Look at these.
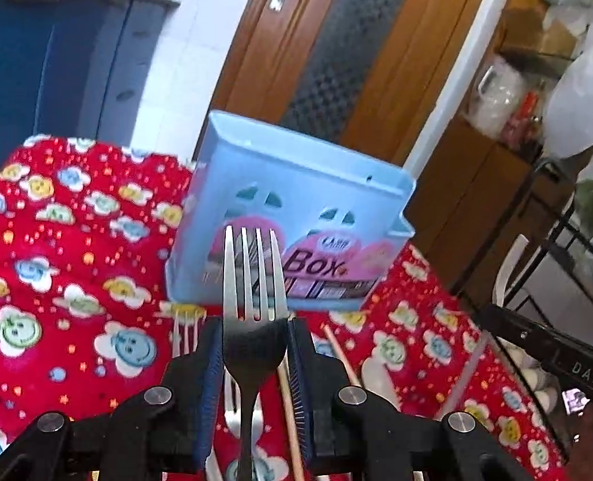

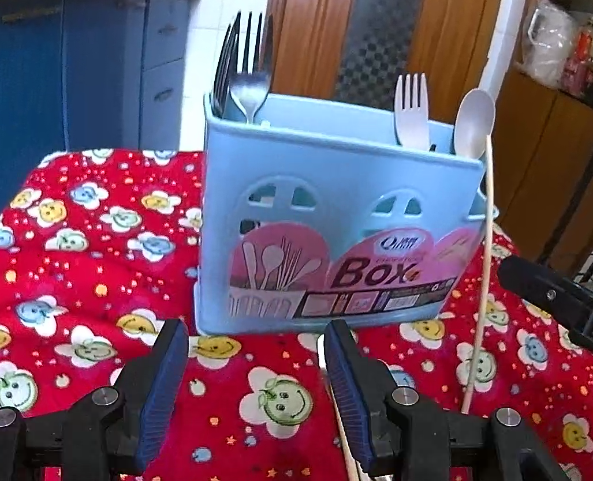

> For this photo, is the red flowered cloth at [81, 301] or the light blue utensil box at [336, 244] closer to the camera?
the light blue utensil box
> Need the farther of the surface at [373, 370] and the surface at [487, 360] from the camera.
the surface at [487, 360]
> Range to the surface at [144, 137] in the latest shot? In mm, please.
about 1061 mm
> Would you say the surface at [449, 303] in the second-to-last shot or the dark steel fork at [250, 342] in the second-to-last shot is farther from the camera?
the surface at [449, 303] in the second-to-last shot
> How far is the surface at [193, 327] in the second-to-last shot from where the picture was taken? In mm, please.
about 233 mm
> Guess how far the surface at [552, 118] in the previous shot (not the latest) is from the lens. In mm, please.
about 630 mm
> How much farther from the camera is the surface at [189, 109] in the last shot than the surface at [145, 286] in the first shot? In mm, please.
1096 mm
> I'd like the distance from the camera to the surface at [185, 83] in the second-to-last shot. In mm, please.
about 1309 mm
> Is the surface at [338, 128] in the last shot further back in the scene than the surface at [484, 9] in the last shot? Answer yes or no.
no
